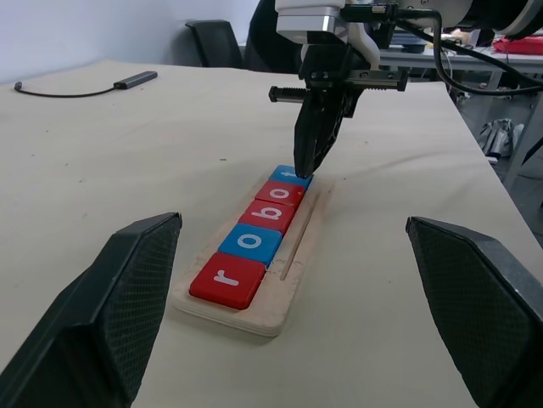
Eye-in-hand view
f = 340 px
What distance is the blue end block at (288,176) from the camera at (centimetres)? 29.5 centimetres
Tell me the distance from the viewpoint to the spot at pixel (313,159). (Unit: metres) 0.273 metres
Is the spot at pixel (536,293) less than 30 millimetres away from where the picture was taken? No
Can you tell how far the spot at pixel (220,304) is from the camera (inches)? 7.2 inches
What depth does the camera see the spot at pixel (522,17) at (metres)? 0.288 metres
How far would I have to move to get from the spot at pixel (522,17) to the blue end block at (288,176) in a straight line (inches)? 9.7 inches
